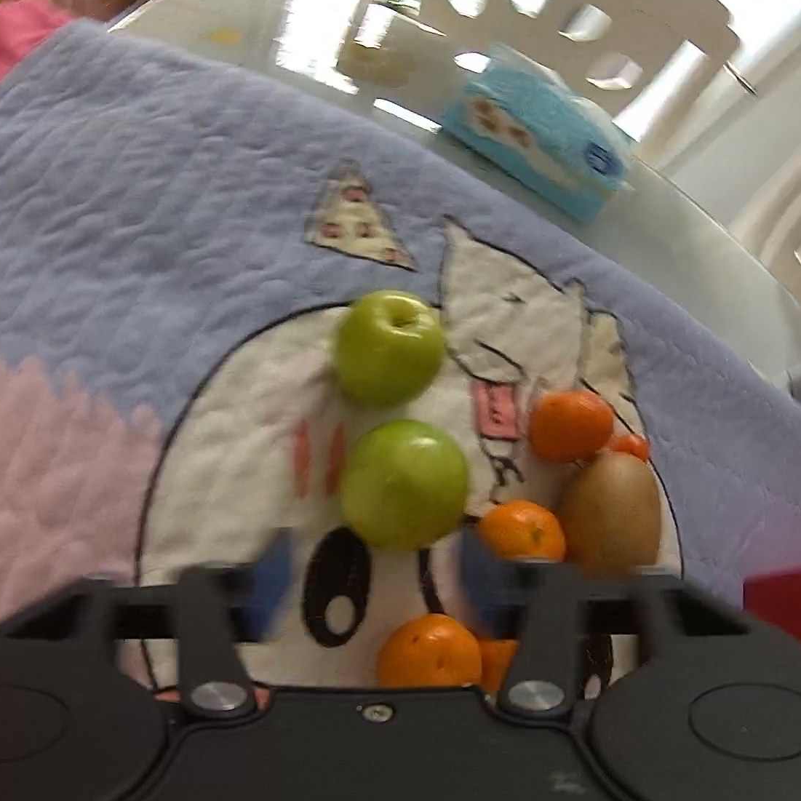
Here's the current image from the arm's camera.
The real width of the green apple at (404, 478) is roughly 4 centimeters.
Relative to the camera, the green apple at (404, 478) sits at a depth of 18 centimeters.
